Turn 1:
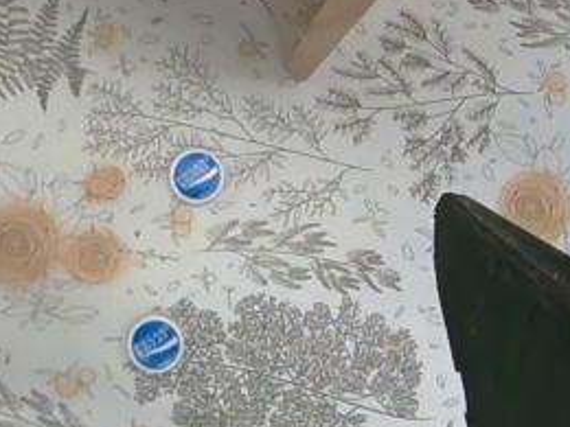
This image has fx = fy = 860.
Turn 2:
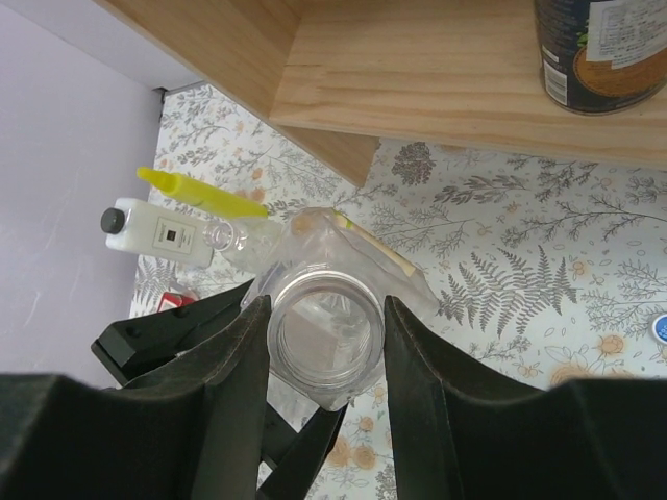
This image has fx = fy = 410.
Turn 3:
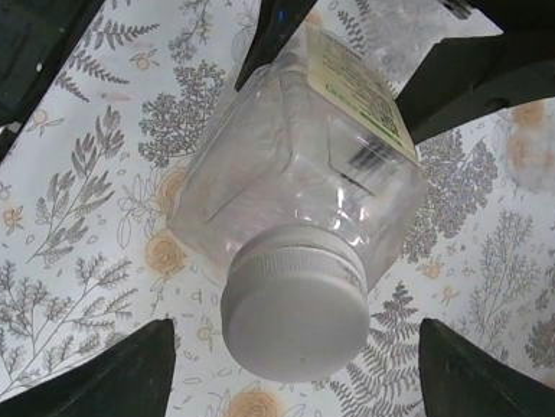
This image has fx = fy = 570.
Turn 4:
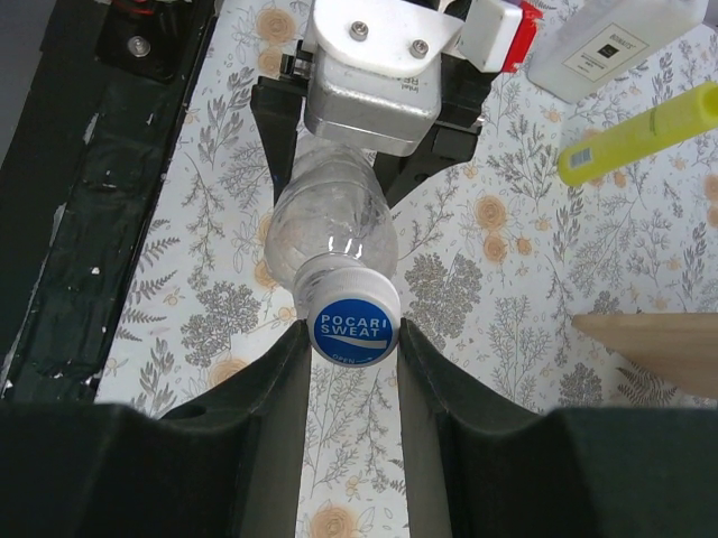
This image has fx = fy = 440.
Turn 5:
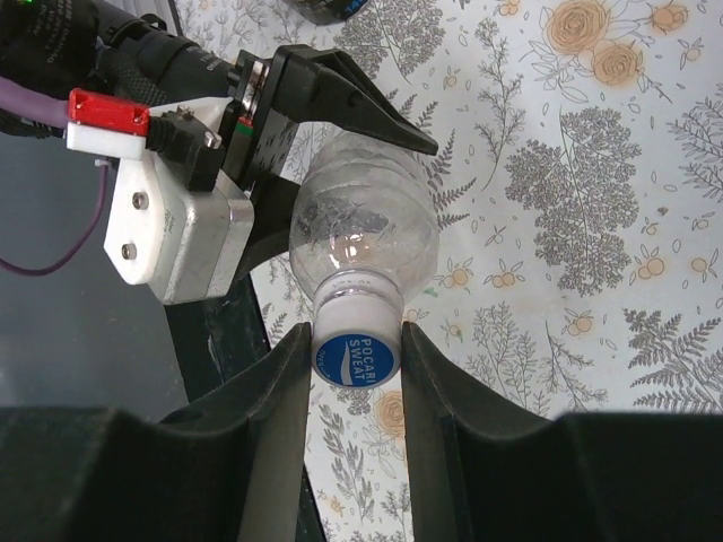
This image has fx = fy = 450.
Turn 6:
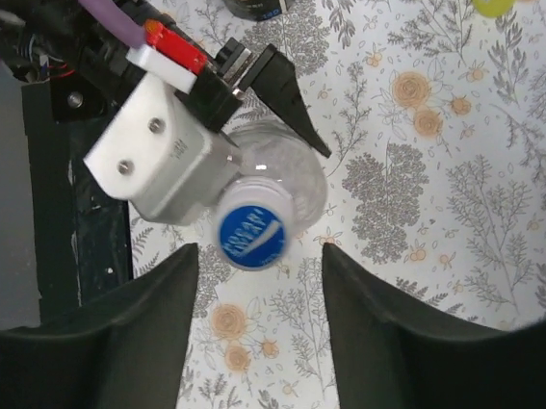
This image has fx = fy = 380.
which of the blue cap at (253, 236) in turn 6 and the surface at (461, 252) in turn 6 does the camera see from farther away The surface at (461, 252) in turn 6.
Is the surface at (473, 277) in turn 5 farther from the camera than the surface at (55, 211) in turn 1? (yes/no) No.
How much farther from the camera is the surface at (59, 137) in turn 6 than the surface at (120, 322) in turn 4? 7 centimeters.
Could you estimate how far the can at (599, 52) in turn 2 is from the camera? About 19 centimeters.
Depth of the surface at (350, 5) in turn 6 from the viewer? About 43 centimeters.
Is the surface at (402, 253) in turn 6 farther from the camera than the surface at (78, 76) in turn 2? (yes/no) No.
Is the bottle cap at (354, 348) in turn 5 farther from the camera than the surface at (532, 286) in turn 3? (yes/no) No.
